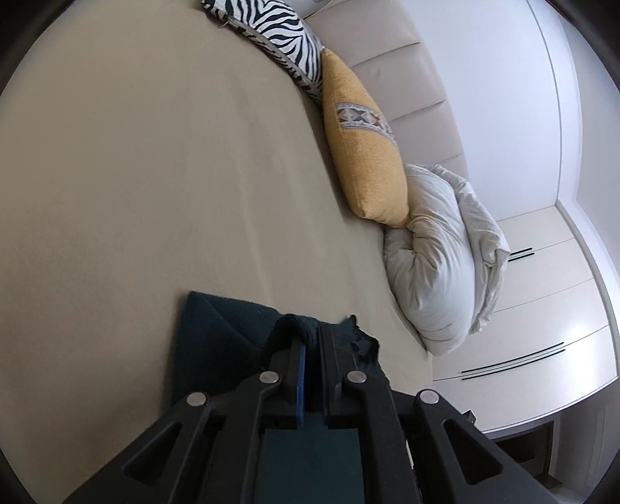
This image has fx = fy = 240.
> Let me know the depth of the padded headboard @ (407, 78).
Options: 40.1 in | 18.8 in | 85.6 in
40.1 in
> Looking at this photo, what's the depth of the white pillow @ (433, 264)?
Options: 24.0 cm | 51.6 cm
51.6 cm
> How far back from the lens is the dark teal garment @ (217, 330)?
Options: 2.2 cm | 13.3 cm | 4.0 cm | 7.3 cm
13.3 cm
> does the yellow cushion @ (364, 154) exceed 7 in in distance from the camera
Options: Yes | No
Yes
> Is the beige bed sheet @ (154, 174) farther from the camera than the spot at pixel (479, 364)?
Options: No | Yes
No
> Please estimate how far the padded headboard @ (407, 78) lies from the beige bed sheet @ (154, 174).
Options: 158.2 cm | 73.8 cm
158.2 cm
